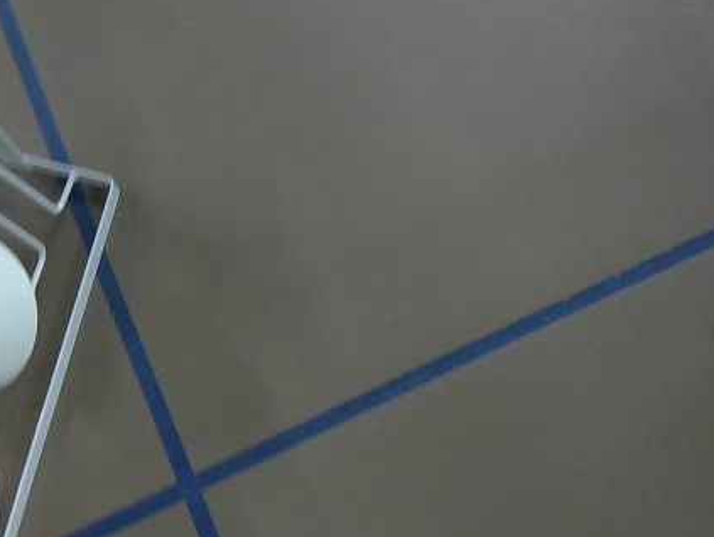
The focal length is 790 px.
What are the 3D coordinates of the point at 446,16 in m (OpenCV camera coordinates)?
(0.056, -0.157, 0.498)

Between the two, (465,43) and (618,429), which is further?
(465,43)

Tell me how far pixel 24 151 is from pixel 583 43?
1.142 feet

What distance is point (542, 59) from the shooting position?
0.493 meters

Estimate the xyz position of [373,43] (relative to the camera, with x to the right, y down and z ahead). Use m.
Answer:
(0.010, -0.140, 0.492)

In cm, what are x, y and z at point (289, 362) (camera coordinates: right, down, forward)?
(-3.8, 5.3, 43.9)

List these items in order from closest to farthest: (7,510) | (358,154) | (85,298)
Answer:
(7,510), (85,298), (358,154)

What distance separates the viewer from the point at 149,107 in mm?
476

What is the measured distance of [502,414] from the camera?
0.435 m

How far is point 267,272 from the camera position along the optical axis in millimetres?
452

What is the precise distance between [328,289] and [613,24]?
24.5cm

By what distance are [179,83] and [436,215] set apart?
0.176 metres

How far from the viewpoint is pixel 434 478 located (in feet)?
1.393

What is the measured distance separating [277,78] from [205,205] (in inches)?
3.62

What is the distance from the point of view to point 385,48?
0.491 metres

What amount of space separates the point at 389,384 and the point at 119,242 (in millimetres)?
177

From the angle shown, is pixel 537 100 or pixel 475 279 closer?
pixel 475 279

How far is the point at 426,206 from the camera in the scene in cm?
46.6

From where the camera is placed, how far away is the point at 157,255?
452 mm

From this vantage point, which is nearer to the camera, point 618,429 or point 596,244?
point 618,429

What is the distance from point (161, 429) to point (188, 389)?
0.026 m

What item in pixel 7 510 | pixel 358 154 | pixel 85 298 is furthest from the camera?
pixel 358 154

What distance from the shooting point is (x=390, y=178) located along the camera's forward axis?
1.541 feet
